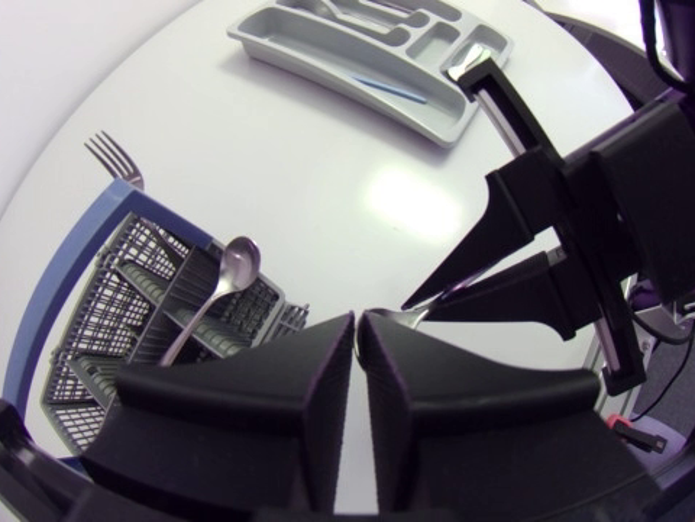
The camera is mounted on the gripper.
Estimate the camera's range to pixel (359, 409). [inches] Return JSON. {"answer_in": 11.4}
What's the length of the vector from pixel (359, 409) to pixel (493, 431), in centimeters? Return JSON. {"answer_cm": 27.4}
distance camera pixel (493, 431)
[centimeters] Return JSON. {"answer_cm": 4.0}
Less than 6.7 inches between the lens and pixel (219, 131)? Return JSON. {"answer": false}
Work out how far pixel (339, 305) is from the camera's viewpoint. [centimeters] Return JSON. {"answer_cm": 31.7}
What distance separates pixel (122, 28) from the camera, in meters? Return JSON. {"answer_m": 0.396}
